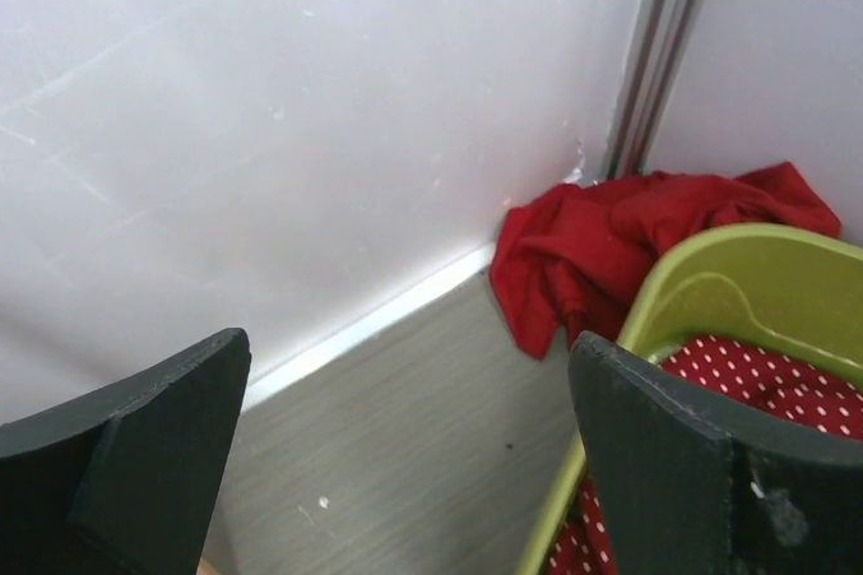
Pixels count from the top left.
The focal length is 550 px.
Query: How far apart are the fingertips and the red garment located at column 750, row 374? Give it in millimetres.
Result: About 358 millimetres
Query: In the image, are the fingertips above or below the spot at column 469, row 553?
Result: Above
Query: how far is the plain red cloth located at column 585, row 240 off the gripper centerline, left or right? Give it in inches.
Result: Right: 5.8 inches
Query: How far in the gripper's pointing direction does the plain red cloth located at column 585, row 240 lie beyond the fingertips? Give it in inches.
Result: About 9.4 inches
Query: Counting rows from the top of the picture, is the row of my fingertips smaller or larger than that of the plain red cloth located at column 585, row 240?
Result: Larger
